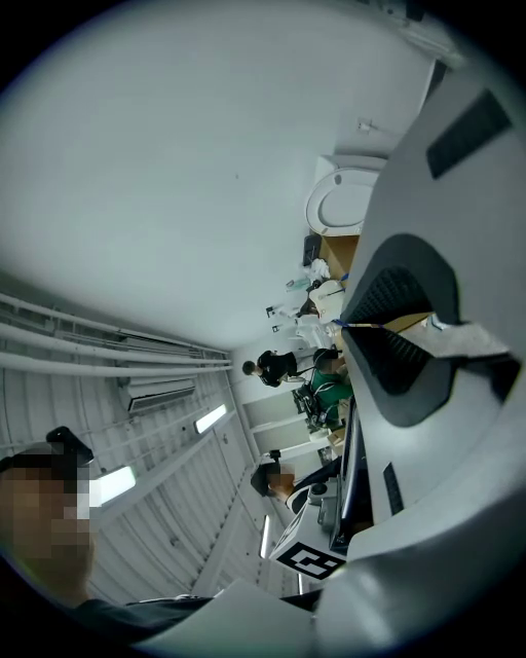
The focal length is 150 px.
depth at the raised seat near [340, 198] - 0.5m.
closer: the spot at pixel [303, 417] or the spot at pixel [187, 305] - The spot at pixel [187, 305].
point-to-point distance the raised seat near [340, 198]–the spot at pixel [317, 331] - 2.3m.
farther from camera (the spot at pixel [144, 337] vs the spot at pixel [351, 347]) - The spot at pixel [144, 337].
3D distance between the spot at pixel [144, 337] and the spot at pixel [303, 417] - 4.3m.
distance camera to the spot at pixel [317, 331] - 2.7m.
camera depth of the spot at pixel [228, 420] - 3.5m.
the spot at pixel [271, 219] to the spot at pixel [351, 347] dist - 1.0m.
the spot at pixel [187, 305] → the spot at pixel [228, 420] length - 3.2m.
